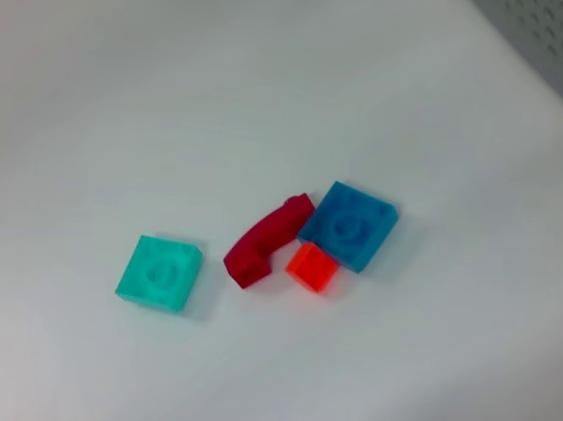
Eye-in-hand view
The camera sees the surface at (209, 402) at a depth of 32.8 cm.
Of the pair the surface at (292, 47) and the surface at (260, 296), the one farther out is the surface at (292, 47).
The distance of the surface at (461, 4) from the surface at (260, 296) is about 17.5 cm.
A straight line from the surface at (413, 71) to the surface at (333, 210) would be 8.5 cm long.
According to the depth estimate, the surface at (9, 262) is 41.4 cm from the camera.
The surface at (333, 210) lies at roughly 34.0 cm from the camera.
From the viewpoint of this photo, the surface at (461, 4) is 38.4 cm away.
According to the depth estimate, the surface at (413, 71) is 37.5 cm from the camera.
